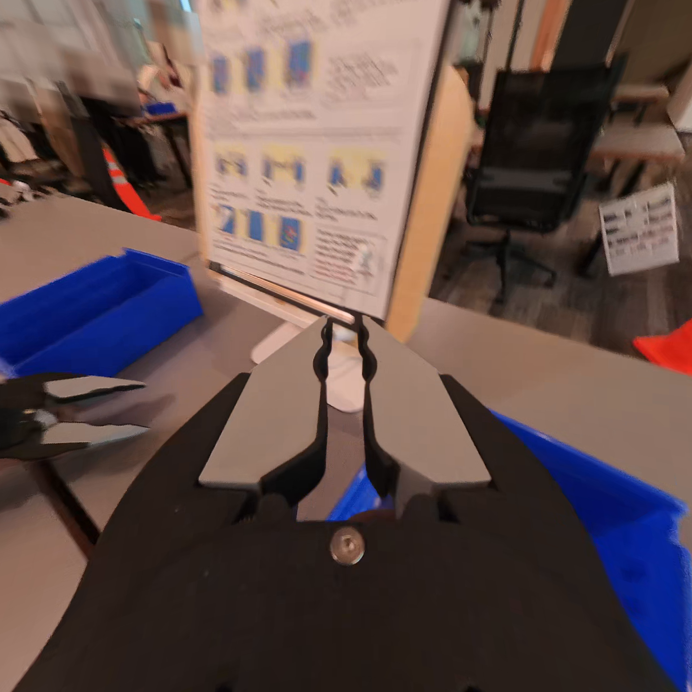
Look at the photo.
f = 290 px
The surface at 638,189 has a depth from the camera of 292.0 cm.
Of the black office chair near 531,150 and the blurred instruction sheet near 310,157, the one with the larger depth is the black office chair.
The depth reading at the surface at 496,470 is 6.6 cm.
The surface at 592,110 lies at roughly 116.9 cm from the camera.
